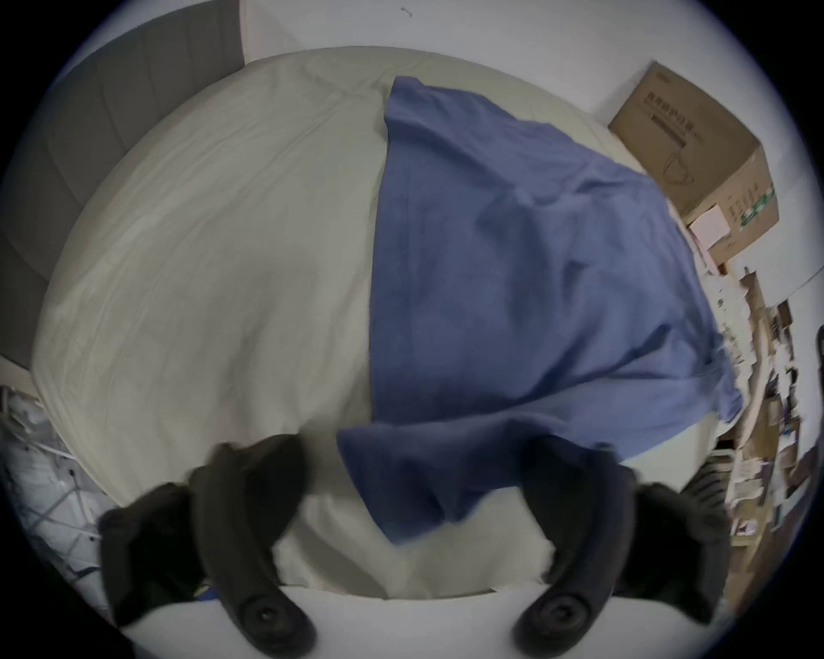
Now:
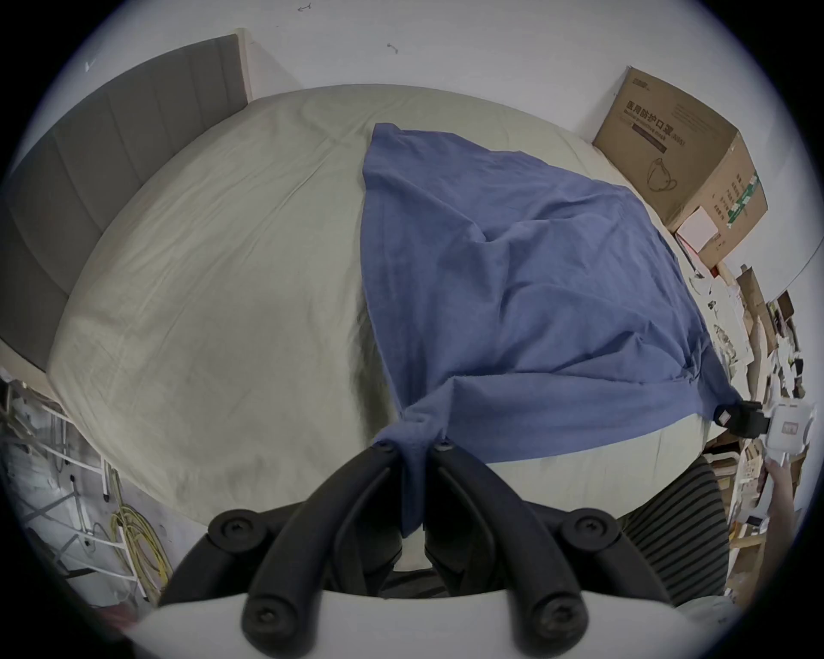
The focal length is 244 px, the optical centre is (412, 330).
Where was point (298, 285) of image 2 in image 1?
[302, 247]
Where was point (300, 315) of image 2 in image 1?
[304, 287]
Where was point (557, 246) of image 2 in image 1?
[599, 227]
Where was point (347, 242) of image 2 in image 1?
[366, 196]
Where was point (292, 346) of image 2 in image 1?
[293, 329]
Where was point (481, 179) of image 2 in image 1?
[515, 144]
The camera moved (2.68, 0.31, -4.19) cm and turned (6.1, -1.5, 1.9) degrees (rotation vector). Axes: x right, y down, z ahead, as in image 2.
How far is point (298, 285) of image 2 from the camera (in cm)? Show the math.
Same point in image 1: (302, 247)
Lens distortion: too large to triangulate
Estimated depth ~ 17.6 cm
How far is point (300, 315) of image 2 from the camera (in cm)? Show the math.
Same point in image 1: (304, 287)
Lens distortion: too large to triangulate
Estimated depth ~ 16.6 cm
